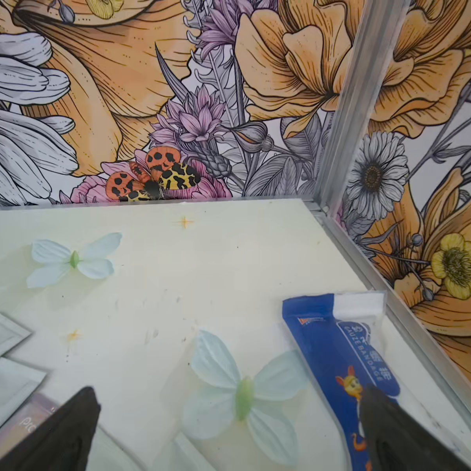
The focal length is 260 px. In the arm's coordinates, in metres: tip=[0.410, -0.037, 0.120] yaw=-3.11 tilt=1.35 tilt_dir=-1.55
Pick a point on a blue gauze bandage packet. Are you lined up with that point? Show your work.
Blue gauze bandage packet: pixel (339, 358)
Where the gripper would land if lowered vertically: below the image
Error right in the image ≈ 0.104 m
Error up in the image ≈ 0.082 m
Image right, in the arm's axes = (cos(yaw), sin(yaw)) = (cos(-3.11), sin(-3.11)) = (-1.000, -0.032)
Image up, in the arm's axes = (-sin(yaw), cos(yaw)) = (0.032, -1.000)
Move = error right × image right + error up × image up = 0.104 × (-1.000, -0.032) + 0.082 × (0.032, -1.000) = (-0.101, -0.085) m
Goal = tip + move = (0.410, -0.037) + (-0.101, -0.085) = (0.309, -0.122) m
Length of the move = √((-0.101)² + (-0.085)²) = 0.132 m
Lined up (within 0.02 m)? 0.132 ≥ 0.02, so no
